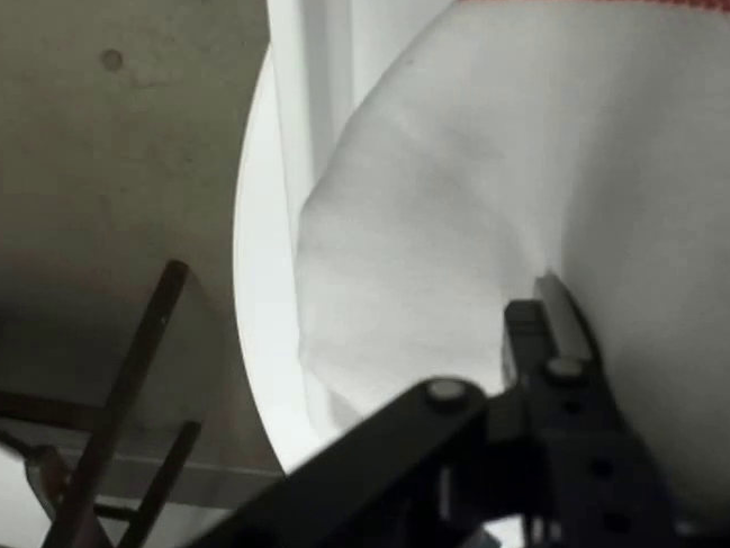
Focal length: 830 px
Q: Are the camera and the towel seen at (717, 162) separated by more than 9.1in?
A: no
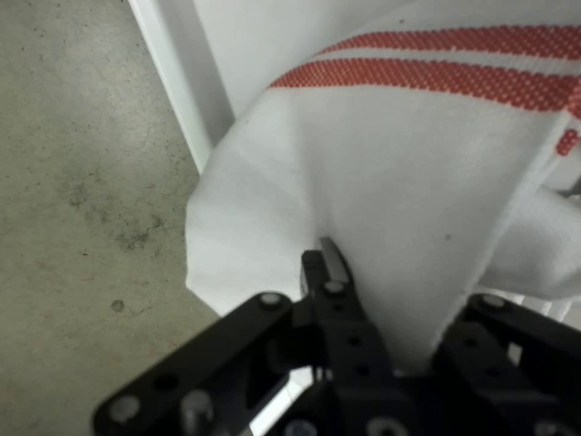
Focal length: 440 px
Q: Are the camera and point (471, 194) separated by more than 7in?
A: no
